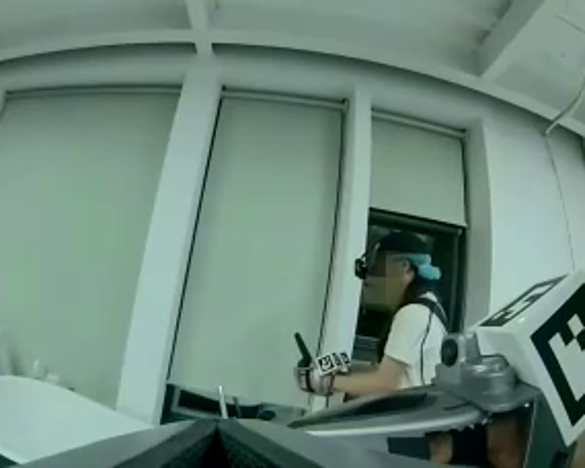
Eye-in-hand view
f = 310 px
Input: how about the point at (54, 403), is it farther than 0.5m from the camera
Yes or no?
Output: yes
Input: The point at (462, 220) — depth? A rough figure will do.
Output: Somewhere near 2.0m.
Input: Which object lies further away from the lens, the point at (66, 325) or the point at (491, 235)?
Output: My answer is the point at (491, 235).
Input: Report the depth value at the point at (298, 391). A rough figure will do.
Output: 1.6m from the camera.
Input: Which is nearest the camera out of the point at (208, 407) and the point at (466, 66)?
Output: Pretty sure it's the point at (208, 407).
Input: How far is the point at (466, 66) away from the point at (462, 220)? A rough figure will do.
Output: Roughly 0.9m in a straight line.
